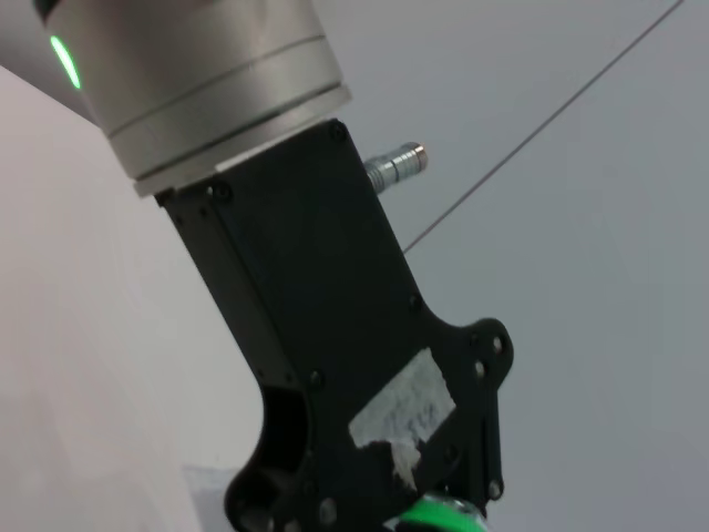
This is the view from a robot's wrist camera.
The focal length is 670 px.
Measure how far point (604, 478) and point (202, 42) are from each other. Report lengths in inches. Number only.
14.3
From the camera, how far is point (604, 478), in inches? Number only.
15.5
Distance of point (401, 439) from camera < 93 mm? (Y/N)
N
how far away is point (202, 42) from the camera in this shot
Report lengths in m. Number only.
0.115
